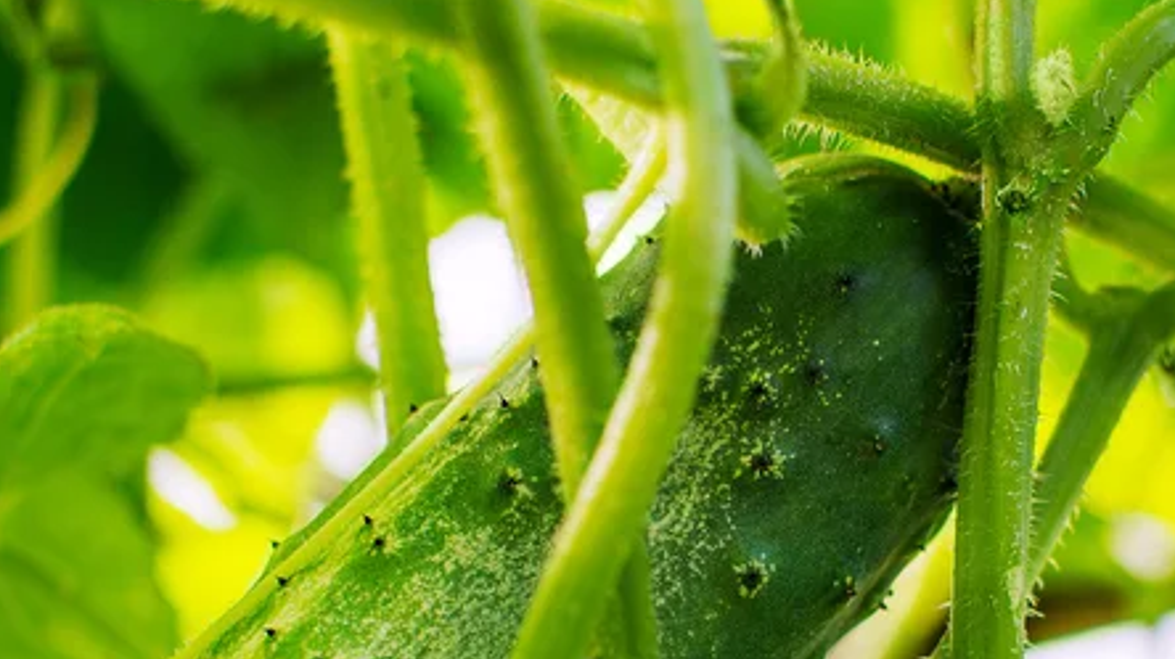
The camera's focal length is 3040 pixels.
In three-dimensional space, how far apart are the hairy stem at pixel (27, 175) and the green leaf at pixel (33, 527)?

about 2.9 in

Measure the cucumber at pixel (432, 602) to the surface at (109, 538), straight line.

about 3.7 in

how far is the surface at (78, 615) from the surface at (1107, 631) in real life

about 7.7 in

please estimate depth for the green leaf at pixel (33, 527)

about 13.6 in

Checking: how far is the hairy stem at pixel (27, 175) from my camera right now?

about 15.8 in

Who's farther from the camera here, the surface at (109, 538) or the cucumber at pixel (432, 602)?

the surface at (109, 538)

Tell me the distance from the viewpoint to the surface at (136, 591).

about 14.2 in

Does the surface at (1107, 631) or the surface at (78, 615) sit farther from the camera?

the surface at (1107, 631)

